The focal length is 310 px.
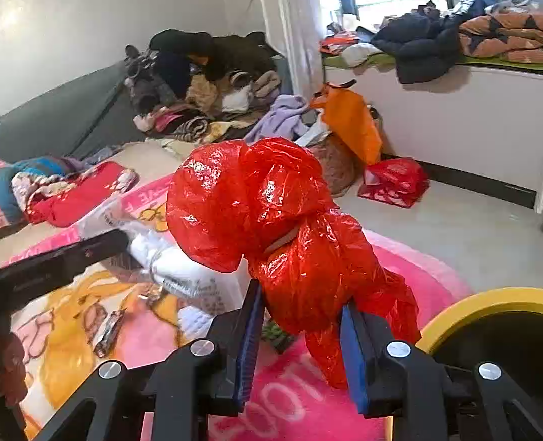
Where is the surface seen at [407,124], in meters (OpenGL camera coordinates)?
(0.737, 0.528, -1.516)

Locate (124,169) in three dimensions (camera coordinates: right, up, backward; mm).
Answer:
(-625, 212, -1193)

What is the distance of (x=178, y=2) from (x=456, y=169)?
247.1 cm

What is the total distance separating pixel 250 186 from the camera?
0.119 metres

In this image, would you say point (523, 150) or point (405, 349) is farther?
point (523, 150)

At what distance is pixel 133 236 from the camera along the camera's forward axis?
22.5cm

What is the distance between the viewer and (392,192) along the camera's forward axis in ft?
4.834

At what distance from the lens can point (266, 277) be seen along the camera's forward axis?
0.112 m

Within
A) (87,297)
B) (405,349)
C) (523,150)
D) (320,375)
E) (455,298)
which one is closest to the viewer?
(405,349)

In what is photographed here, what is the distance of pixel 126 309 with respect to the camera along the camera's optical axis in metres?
0.393

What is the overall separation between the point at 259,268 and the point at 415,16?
177.3cm

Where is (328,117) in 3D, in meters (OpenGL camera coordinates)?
(0.283, 0.522, -1.484)

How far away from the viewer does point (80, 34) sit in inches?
68.14

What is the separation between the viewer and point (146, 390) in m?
0.067

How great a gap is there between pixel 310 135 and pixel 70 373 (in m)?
1.405

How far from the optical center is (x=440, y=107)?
51.07 inches

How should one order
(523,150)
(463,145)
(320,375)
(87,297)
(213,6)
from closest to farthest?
(320,375) → (87,297) → (523,150) → (463,145) → (213,6)

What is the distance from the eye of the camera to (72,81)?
1.797 metres

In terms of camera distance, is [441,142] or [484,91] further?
[441,142]

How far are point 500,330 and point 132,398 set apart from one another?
1.144 ft

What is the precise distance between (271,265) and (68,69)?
2571mm

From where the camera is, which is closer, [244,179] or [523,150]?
[244,179]

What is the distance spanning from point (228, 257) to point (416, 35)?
1606 mm
